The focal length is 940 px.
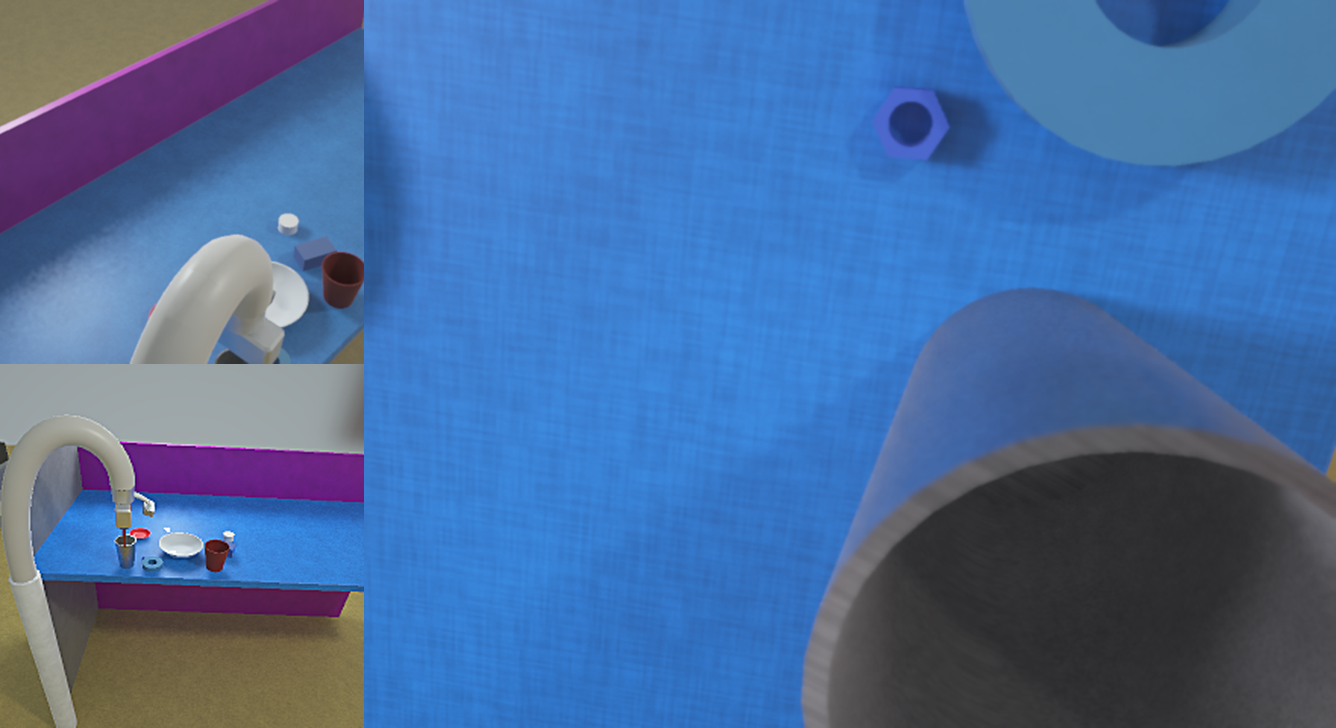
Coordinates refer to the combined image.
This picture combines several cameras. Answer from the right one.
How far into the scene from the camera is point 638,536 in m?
0.220

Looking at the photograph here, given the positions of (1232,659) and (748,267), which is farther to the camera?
(748,267)

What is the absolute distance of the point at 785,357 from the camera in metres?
0.203

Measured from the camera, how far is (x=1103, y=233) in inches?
7.47

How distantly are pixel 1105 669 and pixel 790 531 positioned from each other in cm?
8.2

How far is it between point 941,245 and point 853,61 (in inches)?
1.59

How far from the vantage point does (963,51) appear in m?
0.181

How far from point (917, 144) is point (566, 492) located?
113mm

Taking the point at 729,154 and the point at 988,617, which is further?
the point at 729,154

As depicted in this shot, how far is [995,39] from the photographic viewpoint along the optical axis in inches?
6.36

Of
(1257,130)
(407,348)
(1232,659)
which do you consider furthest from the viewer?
(407,348)

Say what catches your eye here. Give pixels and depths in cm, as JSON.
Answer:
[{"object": "nut", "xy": [922, 146], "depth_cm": 18.0}, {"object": "cup", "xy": [1074, 544], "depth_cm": 18.9}]

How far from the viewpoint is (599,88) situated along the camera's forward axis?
0.188 m

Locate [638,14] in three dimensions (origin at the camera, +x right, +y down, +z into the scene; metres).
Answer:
(-0.041, -0.068, 0.183)

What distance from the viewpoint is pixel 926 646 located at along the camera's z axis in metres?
0.153

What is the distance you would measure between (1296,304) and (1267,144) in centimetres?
3.3

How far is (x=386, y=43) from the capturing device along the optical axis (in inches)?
7.41

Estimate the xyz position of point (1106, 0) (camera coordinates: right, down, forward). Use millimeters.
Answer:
(48, -68, 176)
